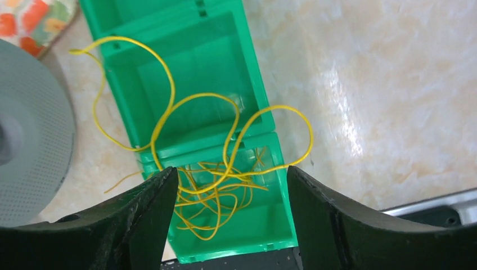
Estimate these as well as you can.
- Seen in this image, does the gripper lie right or left of the green tray seen at column 259, row 229?
= left
- quick one: gripper goes right, does it move away from the grey spool?
= Yes
- Vertical direction only, in the image: which way is the grey spool from the green tray seen at column 259, row 229, up or down?
= up
